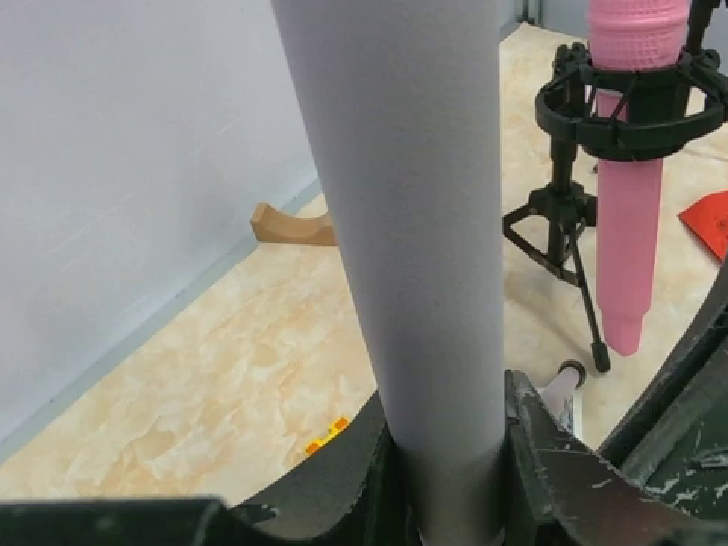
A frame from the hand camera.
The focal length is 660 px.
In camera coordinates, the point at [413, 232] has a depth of 7.0 cm.
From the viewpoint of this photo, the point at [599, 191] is 33.3 cm away.
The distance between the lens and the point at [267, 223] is 59.8 cm.
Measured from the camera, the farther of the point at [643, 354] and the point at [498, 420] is the point at [643, 354].
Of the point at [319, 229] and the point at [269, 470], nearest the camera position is the point at [269, 470].
